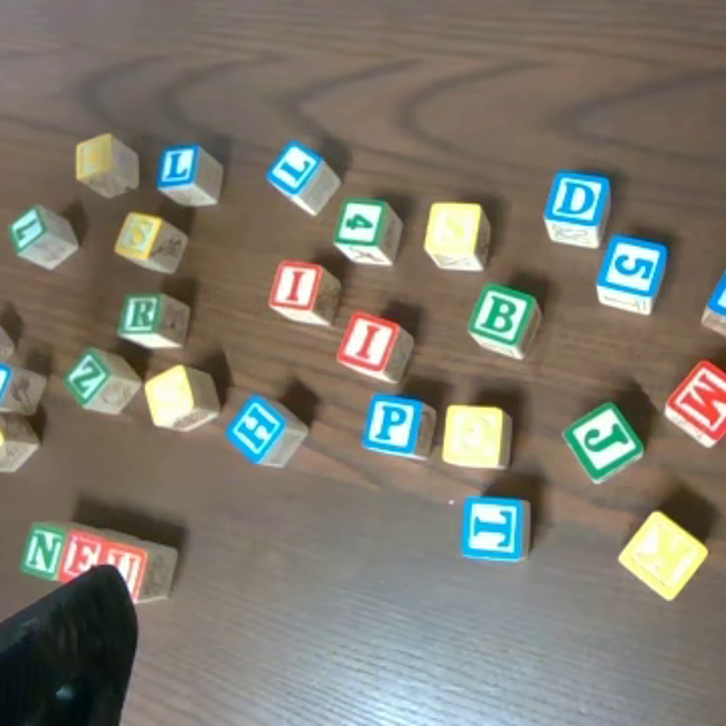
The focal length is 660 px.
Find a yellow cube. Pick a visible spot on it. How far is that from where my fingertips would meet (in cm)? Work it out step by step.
Where the fingertips would meet: pixel (440, 600), depth ≈ 9.5 cm
Yellow cube: pixel (476, 424), depth ≈ 34.6 cm
Forward = object depth - fingertip depth = 34.6 - 9.5 = 25.1 cm
Right of the fingertips ≈ 1.9 cm
Down from the fingertips ≈ -0.1 cm
Straight-line distance = √(forward² + right² + down²) = √(25.1² + 1.9² + (-0.1)²) = 25.2 cm
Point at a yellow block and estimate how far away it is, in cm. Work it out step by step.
Location: (664, 555)
Edge pixels: (643, 582), (683, 528)
Apparent size = √((683 - 643)² + (582 - 528)²) = 67 px
Physical size ≈ 3.1 cm
Distance from the camera = focal length × physical size / apparent size = 660 × 3.1 / 67 = 30.5 cm
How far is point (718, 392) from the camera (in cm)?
31.5
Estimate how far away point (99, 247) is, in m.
0.488
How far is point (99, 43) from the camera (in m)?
0.541
